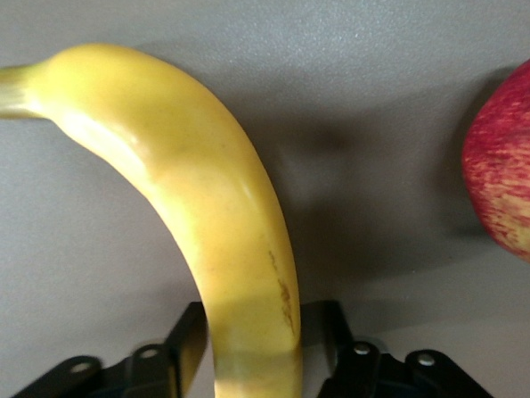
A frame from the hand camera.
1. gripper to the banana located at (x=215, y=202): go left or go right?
Pretty sure it's left.
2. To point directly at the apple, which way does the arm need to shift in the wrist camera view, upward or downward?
Needs to go up.
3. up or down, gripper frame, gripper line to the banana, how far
Go 2.5 inches up.
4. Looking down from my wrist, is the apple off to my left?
no
